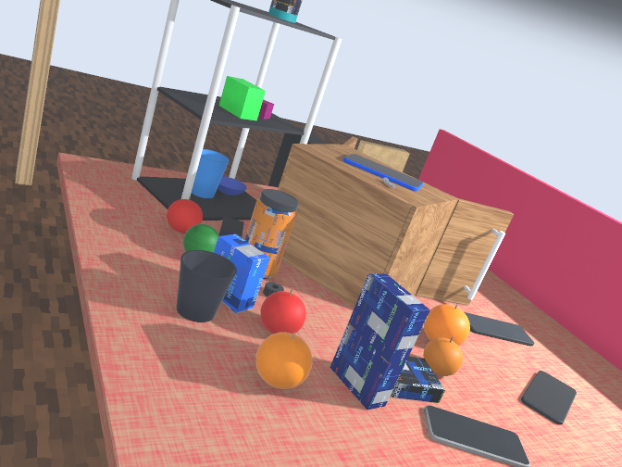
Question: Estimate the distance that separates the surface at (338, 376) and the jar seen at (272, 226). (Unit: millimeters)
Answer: 294

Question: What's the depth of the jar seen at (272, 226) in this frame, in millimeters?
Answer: 999

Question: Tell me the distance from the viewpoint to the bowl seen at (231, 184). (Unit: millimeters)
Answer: 1413

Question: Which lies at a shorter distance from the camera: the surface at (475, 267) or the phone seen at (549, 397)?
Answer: phone seen at (549, 397)

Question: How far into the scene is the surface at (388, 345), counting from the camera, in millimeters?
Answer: 763

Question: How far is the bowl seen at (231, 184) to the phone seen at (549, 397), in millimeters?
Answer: 839

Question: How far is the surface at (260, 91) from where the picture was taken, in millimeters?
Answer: 1185

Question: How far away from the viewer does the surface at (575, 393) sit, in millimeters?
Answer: 1023

